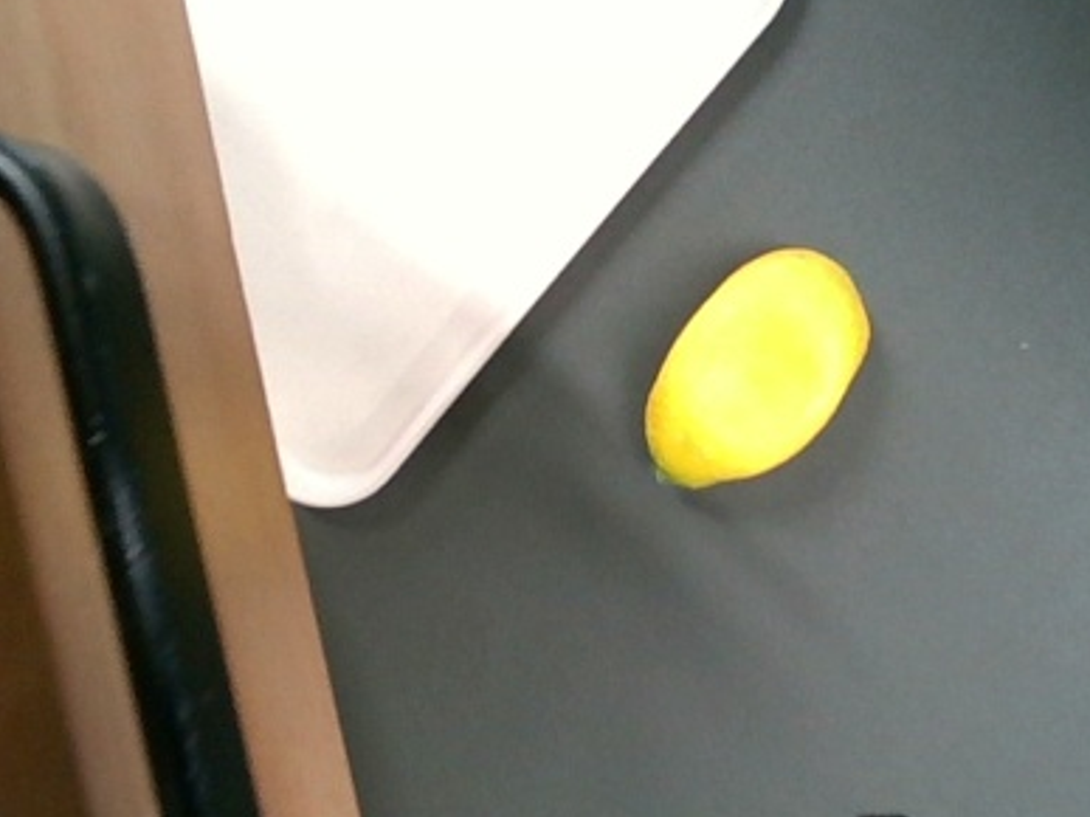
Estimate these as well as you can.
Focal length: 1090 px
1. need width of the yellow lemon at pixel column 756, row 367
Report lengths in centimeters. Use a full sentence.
The yellow lemon at pixel column 756, row 367 is approximately 5.4 cm in width.
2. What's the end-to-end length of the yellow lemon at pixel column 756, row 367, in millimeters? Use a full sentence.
The longest measurement of the yellow lemon at pixel column 756, row 367 is around 87 mm.
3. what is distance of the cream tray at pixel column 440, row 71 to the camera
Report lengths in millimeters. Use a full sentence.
In this image, the depth of the cream tray at pixel column 440, row 71 is roughly 379 mm.
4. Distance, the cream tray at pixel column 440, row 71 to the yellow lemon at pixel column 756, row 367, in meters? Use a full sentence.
The 3D distance between the cream tray at pixel column 440, row 71 and the yellow lemon at pixel column 756, row 367 comes to 0.156 m.
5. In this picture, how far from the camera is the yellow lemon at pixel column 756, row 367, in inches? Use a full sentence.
The yellow lemon at pixel column 756, row 367 appears at a camera distance of 13.1 in.
